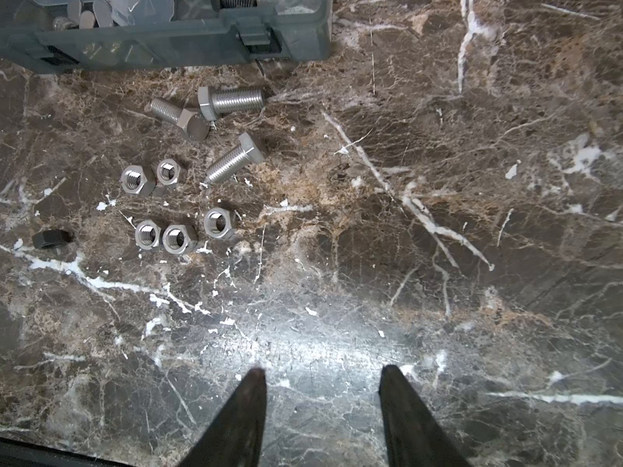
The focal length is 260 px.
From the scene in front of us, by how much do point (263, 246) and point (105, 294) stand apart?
16.0 centimetres

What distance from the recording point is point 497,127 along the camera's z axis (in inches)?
7.44

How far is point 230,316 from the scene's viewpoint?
9.01 inches

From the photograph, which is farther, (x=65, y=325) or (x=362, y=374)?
(x=65, y=325)

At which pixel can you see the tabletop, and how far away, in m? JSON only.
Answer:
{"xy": [476, 202], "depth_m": 0.191}

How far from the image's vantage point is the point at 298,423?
0.22 m

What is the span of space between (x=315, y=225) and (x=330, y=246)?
0.79 inches

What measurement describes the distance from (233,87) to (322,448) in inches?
11.45

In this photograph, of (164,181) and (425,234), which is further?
(164,181)

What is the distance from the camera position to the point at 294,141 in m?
0.22

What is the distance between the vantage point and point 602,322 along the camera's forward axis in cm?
17.4

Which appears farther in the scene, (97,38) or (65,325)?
(65,325)

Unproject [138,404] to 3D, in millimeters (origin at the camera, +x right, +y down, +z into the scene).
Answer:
(-156, 144, 246)

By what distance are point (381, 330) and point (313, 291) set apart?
6.0 centimetres

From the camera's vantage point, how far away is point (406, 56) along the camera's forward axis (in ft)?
0.67

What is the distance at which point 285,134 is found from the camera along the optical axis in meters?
0.22

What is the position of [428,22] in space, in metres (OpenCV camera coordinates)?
(0.092, -0.153, 0.200)

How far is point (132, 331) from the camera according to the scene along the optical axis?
248 mm
